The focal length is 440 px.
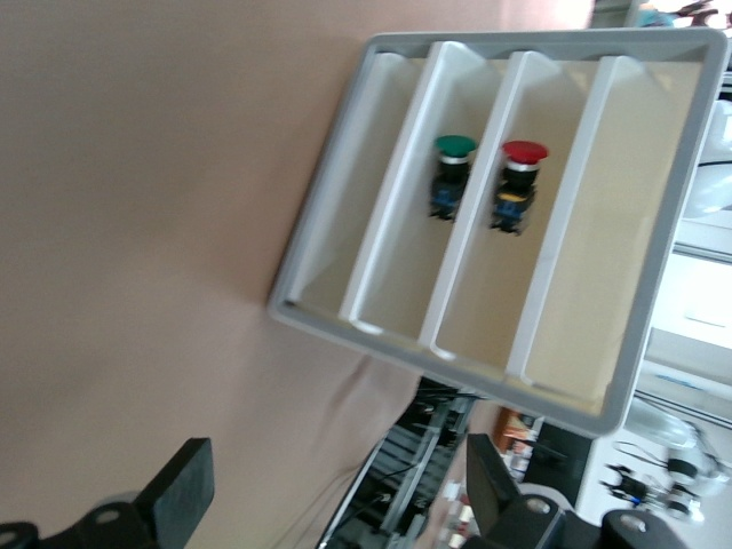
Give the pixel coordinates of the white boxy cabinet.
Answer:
(343,229)

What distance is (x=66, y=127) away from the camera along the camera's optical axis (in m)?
0.232

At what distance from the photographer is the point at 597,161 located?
0.326 metres

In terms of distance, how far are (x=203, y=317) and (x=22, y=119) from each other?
0.576 feet

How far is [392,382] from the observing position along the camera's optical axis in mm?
742

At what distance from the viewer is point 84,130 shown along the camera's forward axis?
239 millimetres

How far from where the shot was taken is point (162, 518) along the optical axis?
0.116 metres

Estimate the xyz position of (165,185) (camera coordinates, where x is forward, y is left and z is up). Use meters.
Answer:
(0.290, 0.134, 0.061)

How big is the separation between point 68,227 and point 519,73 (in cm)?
33.2

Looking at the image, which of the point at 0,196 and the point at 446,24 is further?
the point at 446,24

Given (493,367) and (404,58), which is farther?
(404,58)

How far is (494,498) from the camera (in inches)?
4.51

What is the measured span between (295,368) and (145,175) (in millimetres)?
267

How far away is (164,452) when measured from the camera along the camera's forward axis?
0.350m

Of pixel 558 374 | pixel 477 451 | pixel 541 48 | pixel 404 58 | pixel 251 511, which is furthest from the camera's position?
pixel 251 511

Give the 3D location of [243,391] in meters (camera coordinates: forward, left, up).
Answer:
(0.413, 0.118, -0.105)

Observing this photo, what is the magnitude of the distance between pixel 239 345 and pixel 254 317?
2.8 cm

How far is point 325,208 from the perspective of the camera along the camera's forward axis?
1.344 ft
